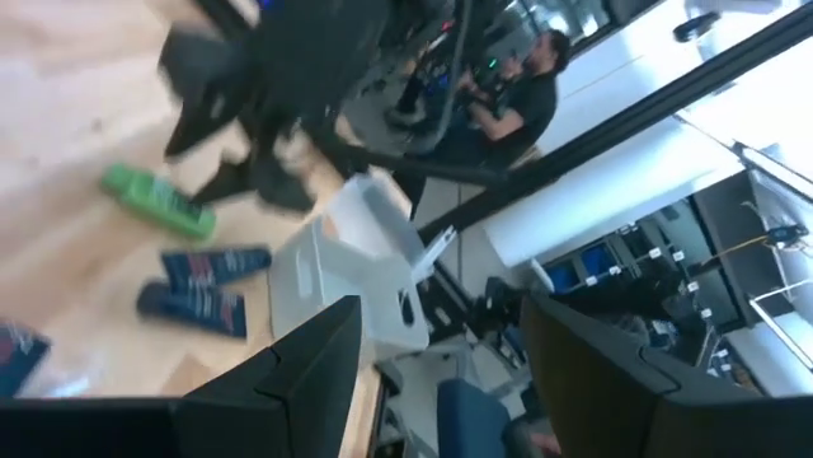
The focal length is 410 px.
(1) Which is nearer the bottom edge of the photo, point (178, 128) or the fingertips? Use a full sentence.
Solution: The fingertips are nearer the bottom of the photo than point (178, 128).
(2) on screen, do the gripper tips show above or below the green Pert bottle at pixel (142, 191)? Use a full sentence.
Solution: In the picture, the gripper tips are below the green Pert bottle at pixel (142, 191).
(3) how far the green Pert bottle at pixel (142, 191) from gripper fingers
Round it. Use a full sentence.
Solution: The green Pert bottle at pixel (142, 191) sits 14 in from the gripper's fingertips.
